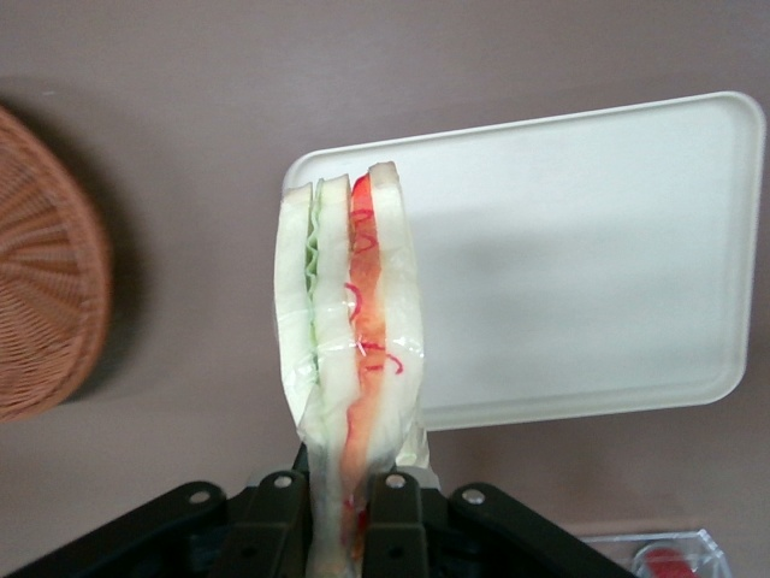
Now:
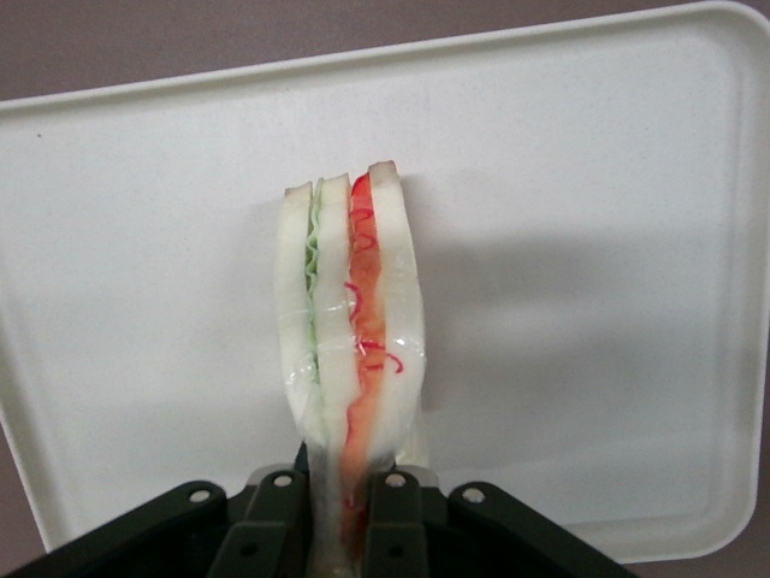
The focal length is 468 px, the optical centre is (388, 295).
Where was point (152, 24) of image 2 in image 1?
[415, 102]
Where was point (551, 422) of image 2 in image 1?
[626, 325]
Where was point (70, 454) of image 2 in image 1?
hidden
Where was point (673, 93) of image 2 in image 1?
[703, 137]
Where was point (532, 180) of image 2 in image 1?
[622, 185]
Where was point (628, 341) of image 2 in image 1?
[673, 277]
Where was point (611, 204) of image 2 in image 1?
[666, 198]
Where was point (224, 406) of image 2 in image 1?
[434, 317]
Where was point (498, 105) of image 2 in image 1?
[605, 144]
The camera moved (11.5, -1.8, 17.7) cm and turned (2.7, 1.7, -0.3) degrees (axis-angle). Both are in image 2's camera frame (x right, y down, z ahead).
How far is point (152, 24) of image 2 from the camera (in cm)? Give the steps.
In image 1: (415, 102)
Lens distortion: small
Without the rotation = (415, 102) rotated by (-2.7, -1.7, 0.3) degrees = (402, 128)
Parallax in x = 402 - 152 = 250 px
Pixels from centre = 402 - 388 = 14 px
Depth = (focal length * move right - pixels from centre * move ahead) / parallax = (468 * 11.5 - 14 * 17.7) / 250 = (5382 - 247.8) / 250 = 5134.2 / 250 = 20.5 cm
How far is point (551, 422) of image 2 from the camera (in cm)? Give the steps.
In image 1: (626, 325)
Lens distortion: small
Without the rotation = (626, 325) rotated by (-2.7, -1.7, 0.3) degrees = (610, 348)
Parallax in y = 348 - 422 = -74 px
Pixels from centre = 348 - 295 = 53 px
Depth = (focal length * move down - pixels from centre * move ahead) / parallax = (468 * (-1.8) - 53 * 17.7) / (-74) = (-842.4 - 938.1) / (-74) = -1780.5 / (-74) = 24.1 cm
